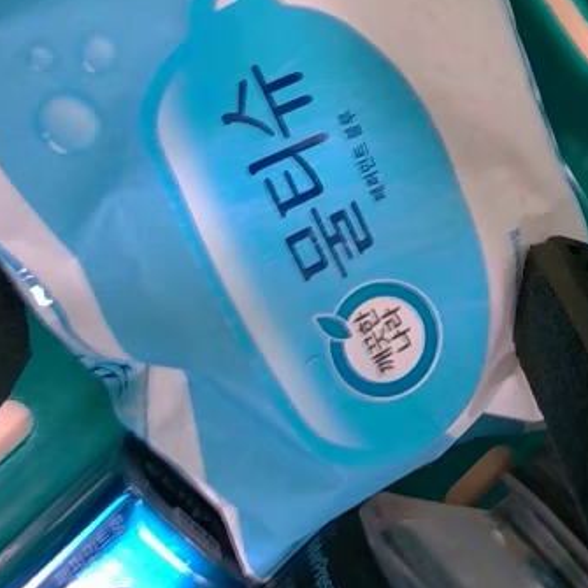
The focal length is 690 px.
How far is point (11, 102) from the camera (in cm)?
9.4
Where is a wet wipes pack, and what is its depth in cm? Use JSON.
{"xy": [216, 88], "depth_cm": 10.0}
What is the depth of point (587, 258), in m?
0.109
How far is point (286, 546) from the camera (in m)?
0.121
